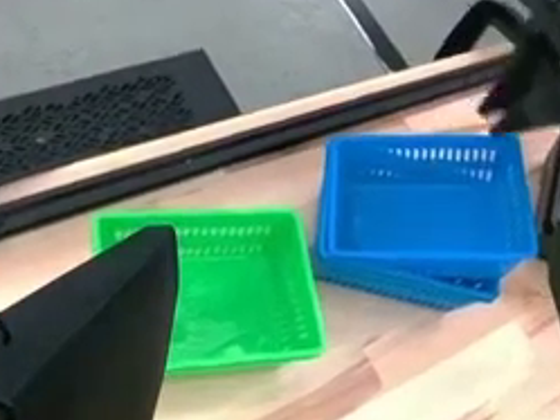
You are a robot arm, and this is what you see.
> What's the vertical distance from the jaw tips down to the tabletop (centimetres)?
The drop is 43.8 cm.
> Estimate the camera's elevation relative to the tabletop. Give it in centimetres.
It's 53.0 cm up.
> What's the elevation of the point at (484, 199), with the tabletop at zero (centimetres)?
It's 5.2 cm up.
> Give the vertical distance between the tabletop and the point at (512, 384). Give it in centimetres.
It's 0.0 cm up.
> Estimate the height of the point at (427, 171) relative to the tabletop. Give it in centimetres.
Its height is 5.3 cm.
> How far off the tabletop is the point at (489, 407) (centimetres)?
Its height is 0.0 cm.
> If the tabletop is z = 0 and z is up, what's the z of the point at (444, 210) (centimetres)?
It's 4.1 cm up.
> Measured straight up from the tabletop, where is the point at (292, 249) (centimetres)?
Its height is 3.8 cm.
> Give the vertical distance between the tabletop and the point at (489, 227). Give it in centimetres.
Its height is 5.3 cm.
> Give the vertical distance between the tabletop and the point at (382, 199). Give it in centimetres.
It's 2.9 cm up.
